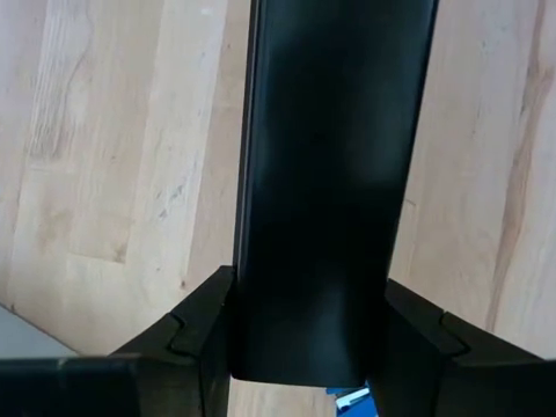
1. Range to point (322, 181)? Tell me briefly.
Maybe 7.4 cm.
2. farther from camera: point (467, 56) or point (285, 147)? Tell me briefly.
The more distant is point (467, 56).
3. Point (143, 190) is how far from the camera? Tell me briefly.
Looks like 25.5 cm.
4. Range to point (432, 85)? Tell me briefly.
The depth is 23.2 cm.
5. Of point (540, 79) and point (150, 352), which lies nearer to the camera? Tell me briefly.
Point (150, 352) is nearer.
